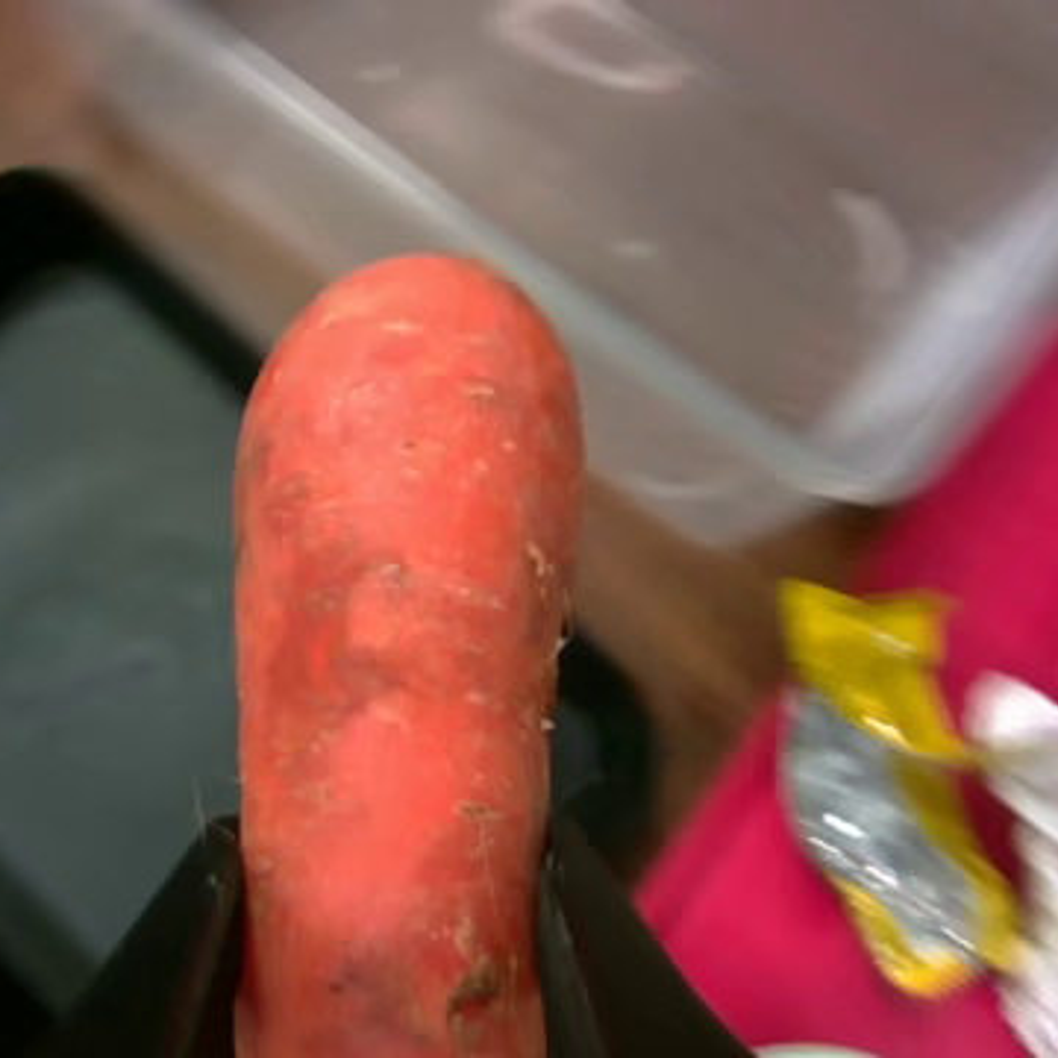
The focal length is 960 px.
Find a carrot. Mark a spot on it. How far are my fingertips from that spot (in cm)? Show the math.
Where the fingertips would meet: pixel (391, 869), depth ≈ 9.5 cm
Carrot: pixel (409, 456), depth ≈ 9.1 cm
Forward = object depth - fingertip depth = 9.1 - 9.5 = -0.4 cm
Right of the fingertips ≈ 0.2 cm
Down from the fingertips ≈ -4.1 cm
Total distance = √(forward² + right² + down²) = √((-0.4)² + 0.2² + (-4.1)²) = 4.1 cm
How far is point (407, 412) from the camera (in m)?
0.093
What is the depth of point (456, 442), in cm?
9.3
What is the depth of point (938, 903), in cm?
26.7
